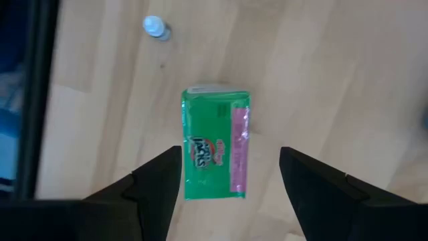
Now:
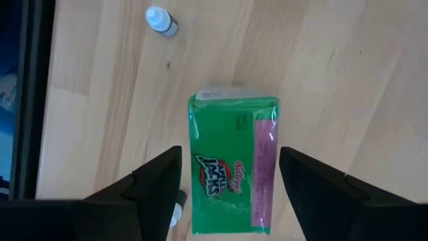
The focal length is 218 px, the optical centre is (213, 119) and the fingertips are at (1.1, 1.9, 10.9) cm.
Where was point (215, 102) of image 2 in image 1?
[202, 95]
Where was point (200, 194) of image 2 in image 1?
[190, 166]
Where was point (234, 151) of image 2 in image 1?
[217, 132]
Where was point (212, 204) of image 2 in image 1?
[200, 174]
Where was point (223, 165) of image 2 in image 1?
[208, 143]
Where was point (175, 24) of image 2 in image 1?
[169, 31]
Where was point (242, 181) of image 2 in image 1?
[223, 155]
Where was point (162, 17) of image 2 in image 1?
[157, 25]
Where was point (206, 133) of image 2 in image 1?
[195, 119]
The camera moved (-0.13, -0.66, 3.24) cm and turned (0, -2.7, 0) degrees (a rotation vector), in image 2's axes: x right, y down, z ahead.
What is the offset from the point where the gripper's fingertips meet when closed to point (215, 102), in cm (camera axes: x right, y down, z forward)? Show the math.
Same point in image 1: (202, 95)
Lens distortion: small
Without the rotation = (202, 95) rotated by (0, 2.7, 0) degrees = (212, 95)
Shift in y = 95 - 102 = -7 px, too small to triangulate
Estimated depth ≈ 9.6 cm
Right of the camera = (x - centre x) · depth / focal length = (215 - 213) · 9.6 / 218 = 0.1 cm
Down from the camera = (y - centre y) · depth / focal length = (102 - 119) · 9.6 / 218 = -0.7 cm
Offset = (right, down, depth) - fingertips = (0.1, -0.7, 9.6) - (1.1, 1.9, 10.9) = (-1.0, -2.6, -1.3) cm
Would the fingertips close on that exact spot? no
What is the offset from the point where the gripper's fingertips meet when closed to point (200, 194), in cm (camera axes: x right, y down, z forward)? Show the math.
Same point in image 1: (190, 166)
Lens distortion: small
Without the rotation = (190, 166) rotated by (0, 2.7, 0) degrees = (200, 166)
Shift in y = 166 - 194 = -28 px
Pixels from centre = 166 - 119 = 47 px
Depth = (focal length · move down - pixels from centre · move ahead) / shift = (218 · (-0.66) - 47 · 3.24) / (-28) = (-143.88 - 152.28) / (-28) = -296.16 / (-28) = 10.6 cm
Right of the camera = (x - centre x) · depth / focal length = (200 - 213) · 10.6 / 218 = -0.6 cm
Down from the camera = (y - centre y) · depth / focal length = (194 - 119) · 10.6 / 218 = 3.6 cm
Offset = (right, down, depth) - fingertips = (-0.6, 3.6, 10.6) - (1.1, 1.9, 10.9) = (-1.7, 1.7, -0.3) cm
Would the fingertips close on that exact spot? maybe
